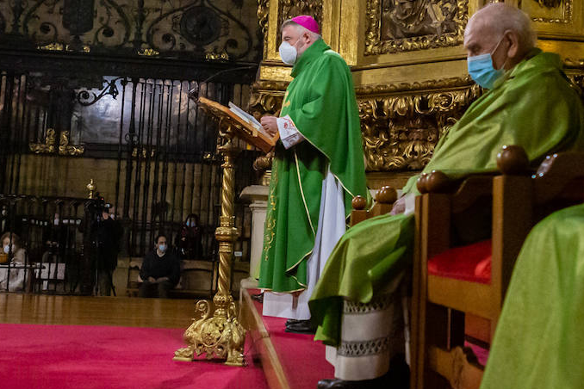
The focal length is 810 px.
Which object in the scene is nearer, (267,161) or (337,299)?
(337,299)

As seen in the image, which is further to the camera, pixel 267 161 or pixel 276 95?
pixel 276 95

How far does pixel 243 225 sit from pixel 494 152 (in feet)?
32.4

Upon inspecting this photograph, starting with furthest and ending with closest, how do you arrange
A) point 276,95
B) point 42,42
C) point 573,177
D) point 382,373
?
point 42,42
point 276,95
point 382,373
point 573,177

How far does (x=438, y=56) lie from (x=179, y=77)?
599 cm

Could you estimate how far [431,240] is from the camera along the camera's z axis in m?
1.98

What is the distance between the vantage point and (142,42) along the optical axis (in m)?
11.2

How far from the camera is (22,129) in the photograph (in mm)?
13585

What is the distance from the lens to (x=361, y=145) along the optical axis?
4321 mm

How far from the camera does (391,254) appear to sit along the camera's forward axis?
2157mm

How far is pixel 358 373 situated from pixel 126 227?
1098cm

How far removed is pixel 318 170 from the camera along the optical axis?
4.33m

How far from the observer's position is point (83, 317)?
6.71m

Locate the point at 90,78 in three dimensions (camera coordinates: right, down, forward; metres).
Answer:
(-2.70, -1.57, 11.25)

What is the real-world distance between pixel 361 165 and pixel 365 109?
1.55m

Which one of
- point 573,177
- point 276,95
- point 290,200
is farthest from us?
point 276,95

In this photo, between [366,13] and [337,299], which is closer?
[337,299]

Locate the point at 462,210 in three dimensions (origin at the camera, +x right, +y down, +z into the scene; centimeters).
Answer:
(43, 4, 200)

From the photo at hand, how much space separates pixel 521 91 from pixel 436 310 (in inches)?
29.6

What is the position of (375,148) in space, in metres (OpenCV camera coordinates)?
(0.61, -0.33, 5.85)

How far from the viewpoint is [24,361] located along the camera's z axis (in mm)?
4242

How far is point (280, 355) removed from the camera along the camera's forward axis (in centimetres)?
330

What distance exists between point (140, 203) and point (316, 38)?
392 inches
